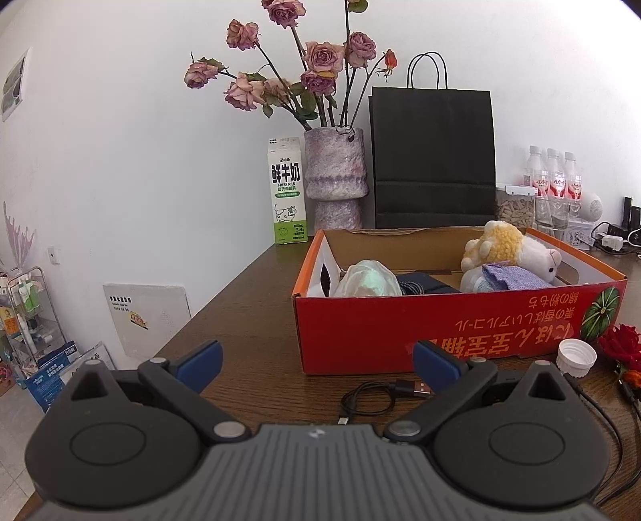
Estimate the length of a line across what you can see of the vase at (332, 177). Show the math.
Real size: about 12.6 cm
Endpoints: (305, 179), (366, 176)
Size in pixels = sqrt((366 - 305)^2 + (179 - 176)^2) = 61 px
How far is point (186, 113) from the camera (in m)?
0.691
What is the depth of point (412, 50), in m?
0.550
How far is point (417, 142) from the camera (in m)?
0.536
